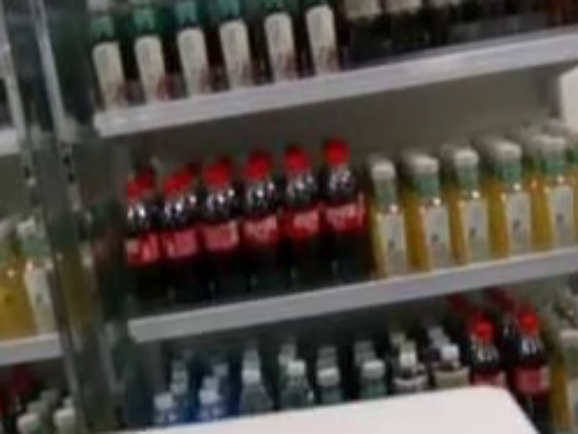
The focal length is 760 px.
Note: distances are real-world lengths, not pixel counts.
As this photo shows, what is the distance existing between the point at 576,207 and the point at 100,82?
0.845 metres

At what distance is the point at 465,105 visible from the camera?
1637mm

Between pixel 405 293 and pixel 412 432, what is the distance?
80.4 centimetres

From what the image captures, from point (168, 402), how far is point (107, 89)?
561 mm

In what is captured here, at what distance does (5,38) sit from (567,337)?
3.430 ft

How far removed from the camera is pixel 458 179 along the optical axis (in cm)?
131.7

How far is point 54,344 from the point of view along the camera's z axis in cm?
132.0

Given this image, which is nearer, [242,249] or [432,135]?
[242,249]

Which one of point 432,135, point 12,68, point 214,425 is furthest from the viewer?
point 432,135

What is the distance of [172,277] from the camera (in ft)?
4.423

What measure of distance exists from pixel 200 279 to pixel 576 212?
0.664 meters

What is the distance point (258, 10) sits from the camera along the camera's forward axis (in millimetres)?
1345

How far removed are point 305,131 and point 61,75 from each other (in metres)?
0.555

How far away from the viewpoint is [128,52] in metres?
1.348

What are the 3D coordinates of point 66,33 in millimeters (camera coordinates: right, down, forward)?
(-361, -293, 1262)

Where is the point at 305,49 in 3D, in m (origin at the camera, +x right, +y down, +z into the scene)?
(0.028, -0.285, 1.356)

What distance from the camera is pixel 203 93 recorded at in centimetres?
134.5

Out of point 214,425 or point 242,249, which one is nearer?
point 214,425

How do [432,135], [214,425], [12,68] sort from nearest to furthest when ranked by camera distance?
[214,425] < [12,68] < [432,135]

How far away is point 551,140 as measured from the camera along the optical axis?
1317mm

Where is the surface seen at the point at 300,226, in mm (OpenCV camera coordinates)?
(20, 19, 1324)

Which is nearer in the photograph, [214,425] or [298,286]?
[214,425]

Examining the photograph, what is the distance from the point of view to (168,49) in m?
1.354
